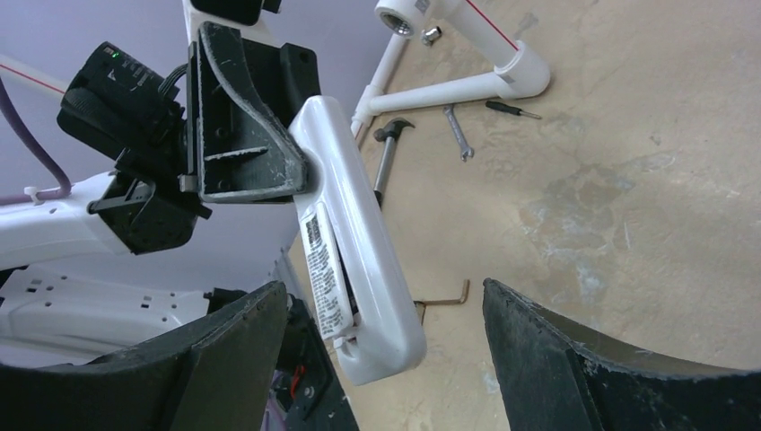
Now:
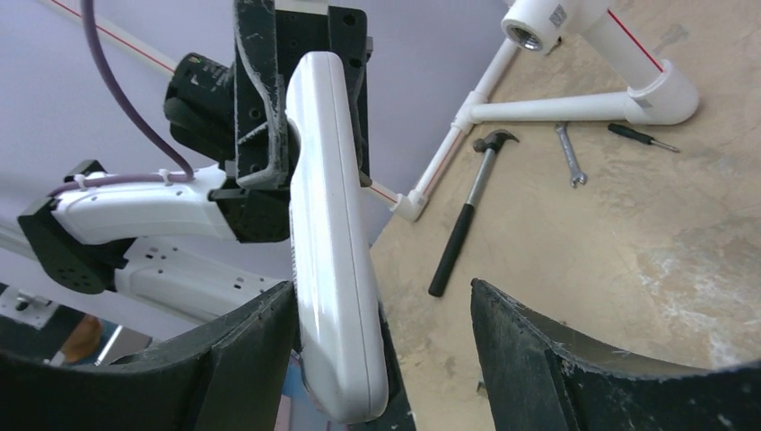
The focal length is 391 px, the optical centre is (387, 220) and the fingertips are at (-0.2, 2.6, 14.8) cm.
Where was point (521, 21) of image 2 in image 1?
[391, 7]
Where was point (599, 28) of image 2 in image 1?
[460, 14]
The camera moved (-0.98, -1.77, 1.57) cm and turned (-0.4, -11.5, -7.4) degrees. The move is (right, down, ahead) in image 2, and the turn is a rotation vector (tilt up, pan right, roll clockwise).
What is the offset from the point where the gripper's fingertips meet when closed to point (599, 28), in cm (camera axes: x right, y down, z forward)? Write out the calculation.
Match in image 1: (460, 14)
Lens distortion: small, but the shift is too small to rely on once the turn is undone
Depth by eye ≈ 25.9 cm
Right of the camera ≈ 14.2 cm
Down from the camera ≈ -12.9 cm
From the fingertips = (right, down, depth) − fingertips = (14.2, -12.9, 25.9) − (-0.2, 2.6, 14.8) = (14.4, -15.5, 11.1) cm
Between the fingers? no
